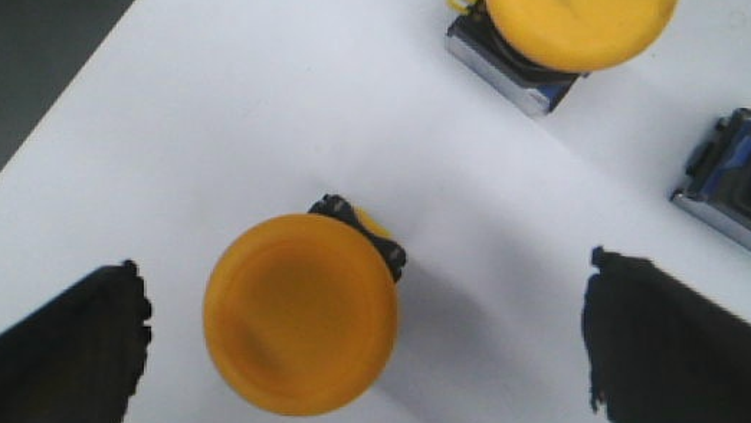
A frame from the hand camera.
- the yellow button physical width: 3.8 centimeters
